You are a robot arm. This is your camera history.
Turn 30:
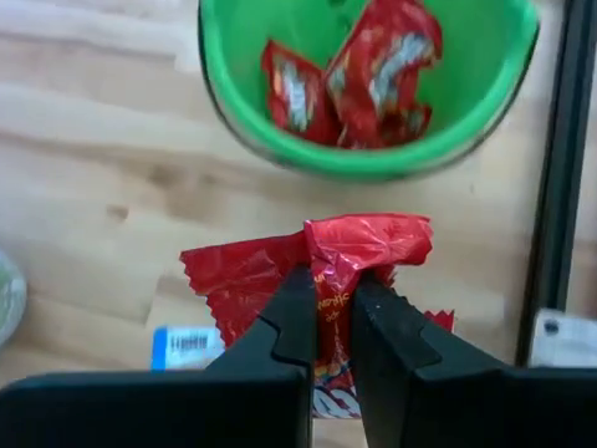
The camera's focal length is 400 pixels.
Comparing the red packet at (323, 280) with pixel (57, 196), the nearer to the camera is the red packet at (323, 280).
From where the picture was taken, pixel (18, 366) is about 12.9 in away.
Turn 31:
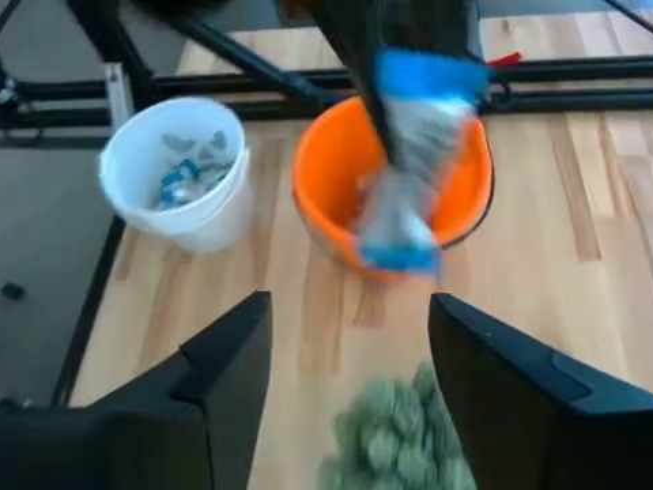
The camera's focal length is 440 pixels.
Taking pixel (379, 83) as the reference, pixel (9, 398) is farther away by 45.7 in.
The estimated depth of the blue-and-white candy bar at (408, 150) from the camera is 5.4 in.
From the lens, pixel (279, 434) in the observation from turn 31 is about 16.1 in away.
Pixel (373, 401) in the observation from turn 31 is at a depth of 11.9 in.
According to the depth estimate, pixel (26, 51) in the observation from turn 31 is 80.5 in from the camera.
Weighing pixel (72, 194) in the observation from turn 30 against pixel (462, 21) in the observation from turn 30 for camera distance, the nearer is pixel (462, 21) in the observation from turn 30.
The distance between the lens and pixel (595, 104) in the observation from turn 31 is 21.0 in.
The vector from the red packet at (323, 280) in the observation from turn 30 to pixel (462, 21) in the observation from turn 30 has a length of 8.9 in.
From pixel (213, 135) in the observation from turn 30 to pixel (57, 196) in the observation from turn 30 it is 5.8 in.
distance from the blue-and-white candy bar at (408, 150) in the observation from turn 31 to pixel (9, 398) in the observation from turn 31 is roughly 62.5 in
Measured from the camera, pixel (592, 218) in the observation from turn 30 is 11.8 in away.
